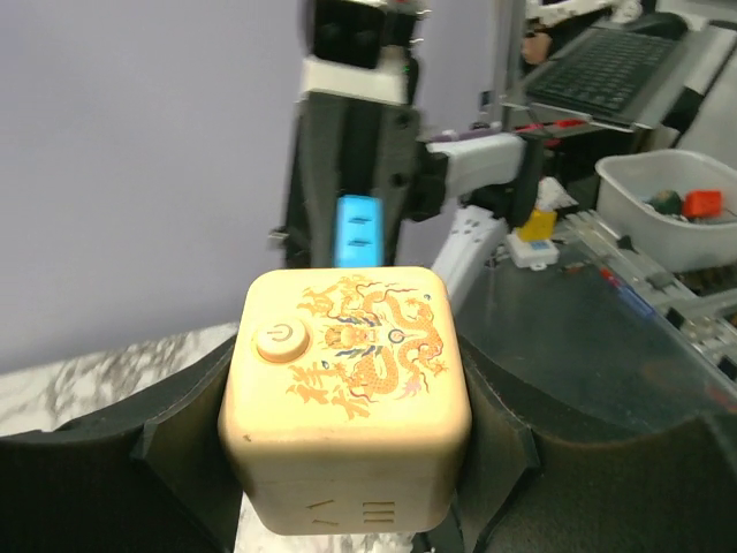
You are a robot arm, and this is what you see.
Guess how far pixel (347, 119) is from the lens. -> Approximately 0.245m
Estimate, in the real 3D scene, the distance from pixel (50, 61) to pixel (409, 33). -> Approximately 0.534m
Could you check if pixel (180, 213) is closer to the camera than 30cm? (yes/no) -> No
